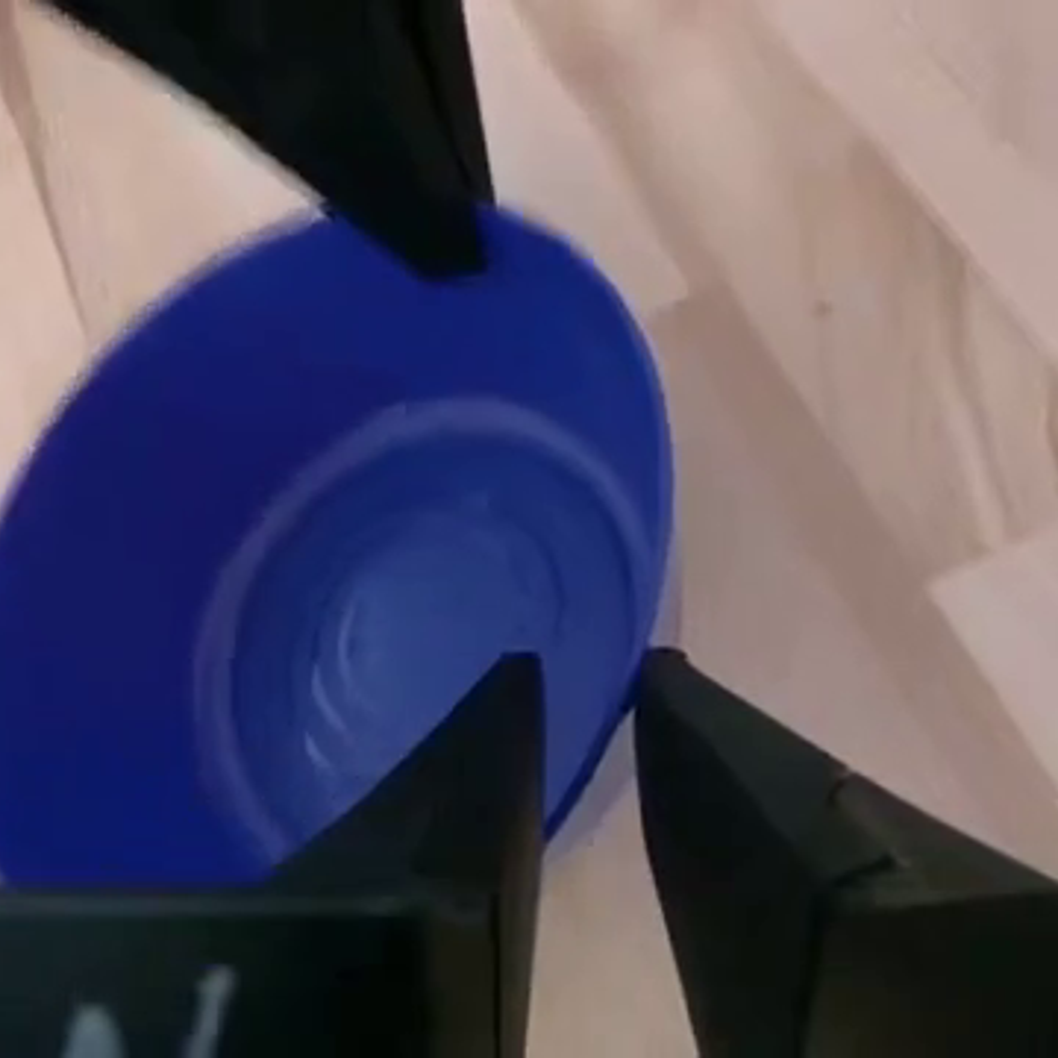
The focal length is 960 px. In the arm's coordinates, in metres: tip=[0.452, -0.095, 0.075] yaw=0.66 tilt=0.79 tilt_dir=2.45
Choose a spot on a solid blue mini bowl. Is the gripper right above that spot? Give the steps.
Solid blue mini bowl: at (339, 501)
Where the gripper would land: (654, 804)
Error right in the image ≈ -0.050 m
Error up in the image ≈ 0.049 m
Image right, in the arm's axes = (cos(yaw), sin(yaw)) = (cos(0.66), sin(0.66)) = (0.790, 0.613)
Image up, in the arm's axes = (-sin(yaw), cos(yaw)) = (-0.613, 0.790)
Move = error right × image right + error up × image up = -0.050 × (0.790, 0.613) + 0.049 × (-0.613, 0.790) = (-0.070, 0.008) m
Target = tip + move = (0.452, -0.095) + (-0.070, 0.008) = (0.382, -0.087) m
Distance to move = √((-0.070)² + 0.008²) = 0.070 m
Lined up (within 0.02 m)? 0.070 ≥ 0.02, so no
